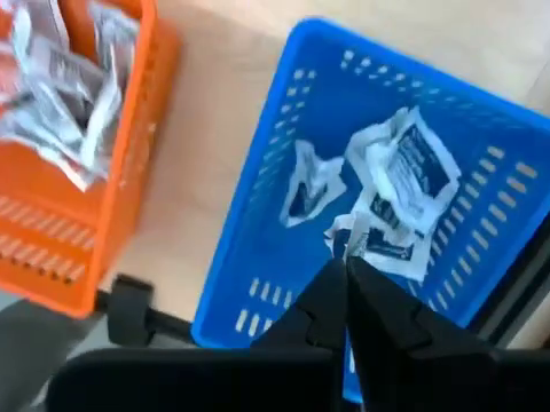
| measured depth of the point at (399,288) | 8.0 cm |
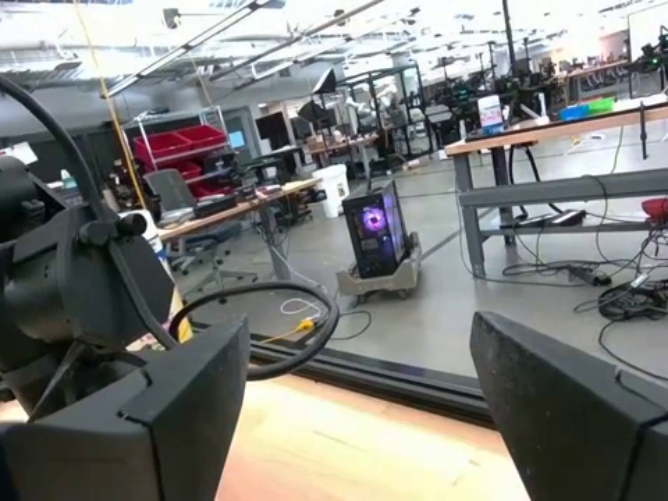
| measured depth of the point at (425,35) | 491.0 cm |
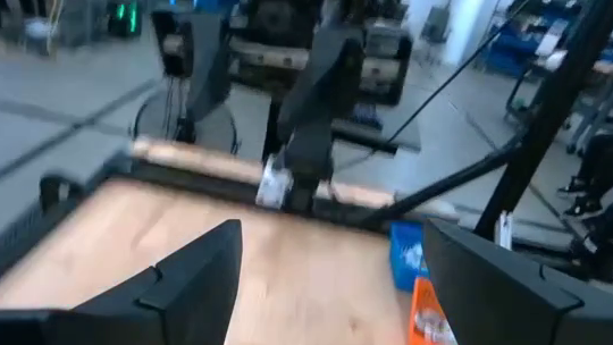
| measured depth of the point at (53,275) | 47.3 cm |
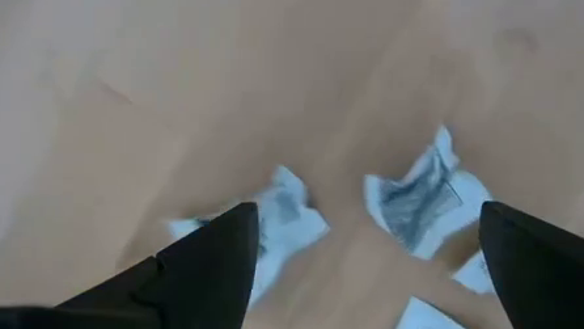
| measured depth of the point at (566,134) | 15.0 cm |
